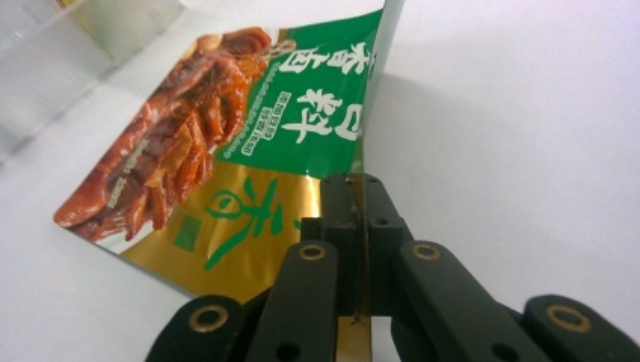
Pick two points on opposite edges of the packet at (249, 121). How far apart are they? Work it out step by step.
Real span ≈ 17.4 cm
Edges: (149, 269), (317, 24)
Apparent span = √((317 - 149)² + (269 - 24)²) = 297 px
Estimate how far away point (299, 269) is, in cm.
6.6
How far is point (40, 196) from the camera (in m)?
0.200
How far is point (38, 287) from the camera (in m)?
0.170
